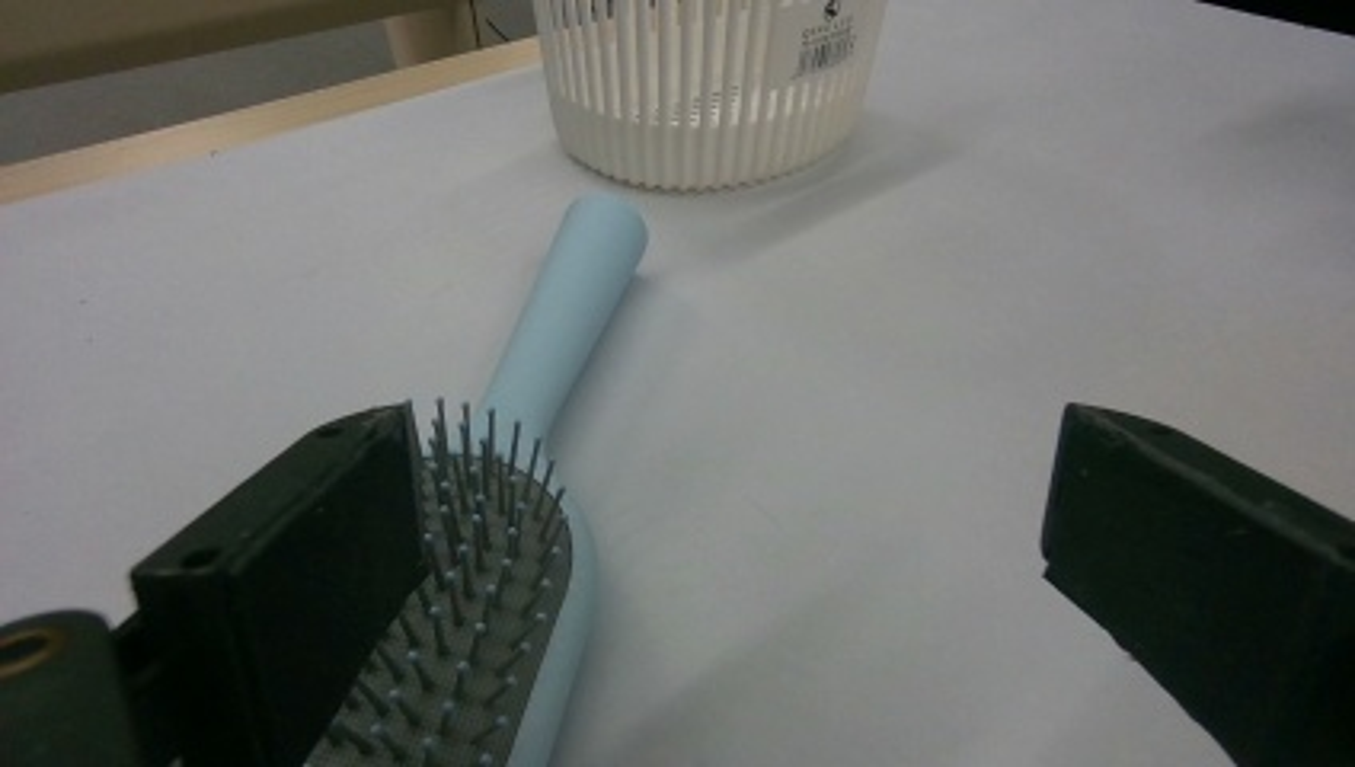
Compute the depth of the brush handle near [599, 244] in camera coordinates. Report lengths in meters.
roughly 0.233 m
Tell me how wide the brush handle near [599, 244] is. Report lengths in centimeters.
roughly 2.4 cm
